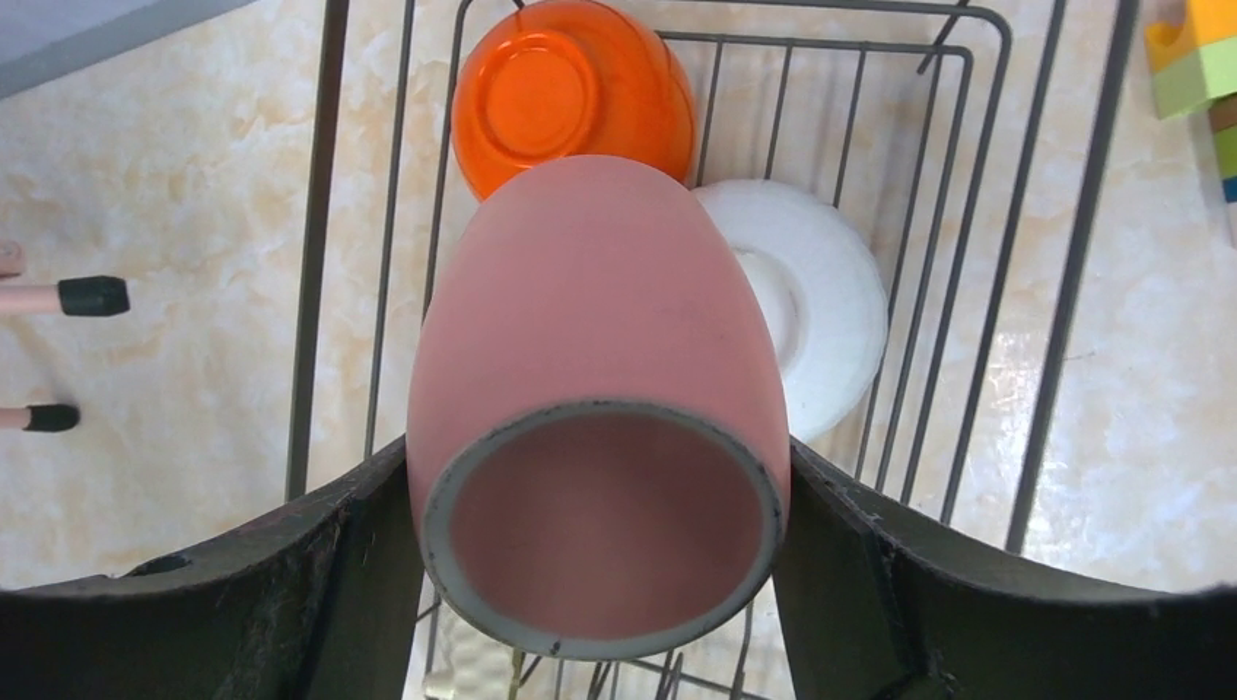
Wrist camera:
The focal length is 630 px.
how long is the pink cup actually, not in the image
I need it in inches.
About 3.9in.

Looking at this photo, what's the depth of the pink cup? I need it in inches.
Close to 4.1in.

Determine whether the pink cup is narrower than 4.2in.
yes

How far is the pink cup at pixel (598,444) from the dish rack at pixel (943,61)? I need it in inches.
Around 10.5in.

